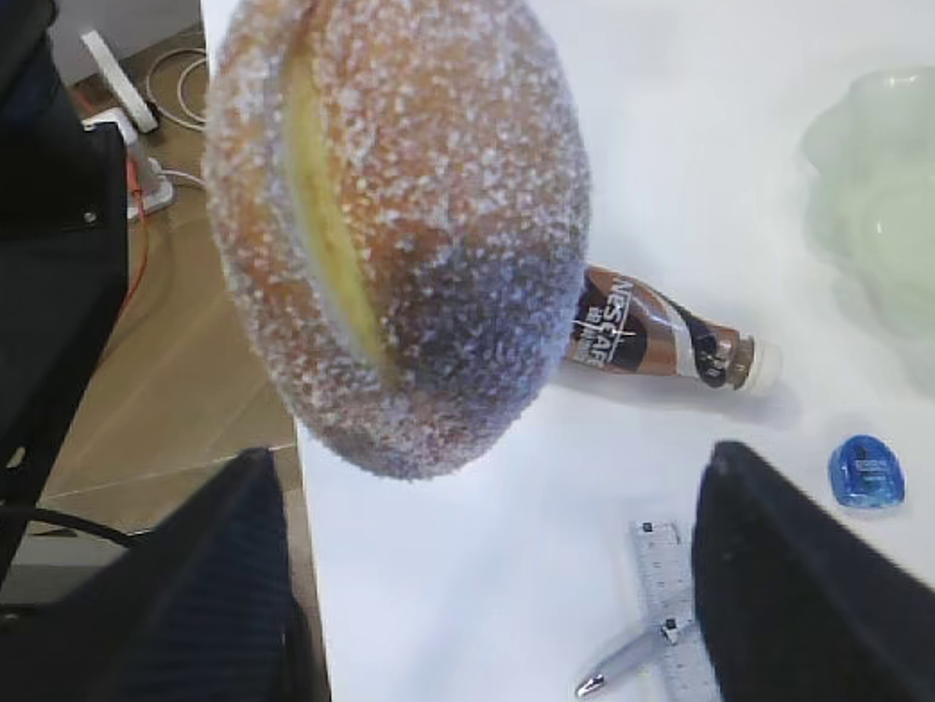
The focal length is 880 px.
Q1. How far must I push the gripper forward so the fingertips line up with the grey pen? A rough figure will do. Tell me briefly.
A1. The grey pen: 24 centimetres.

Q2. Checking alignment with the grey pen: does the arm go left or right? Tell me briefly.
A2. Hmm, right.

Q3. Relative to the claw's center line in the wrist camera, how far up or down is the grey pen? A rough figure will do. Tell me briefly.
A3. Shift 29 centimetres down to line up.

